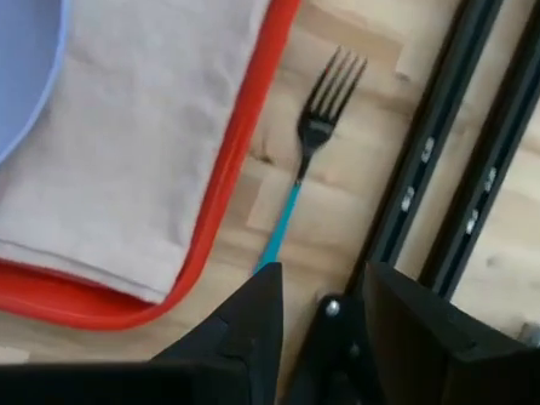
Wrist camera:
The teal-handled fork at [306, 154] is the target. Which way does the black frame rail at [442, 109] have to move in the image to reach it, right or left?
left

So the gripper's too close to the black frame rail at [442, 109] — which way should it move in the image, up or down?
down

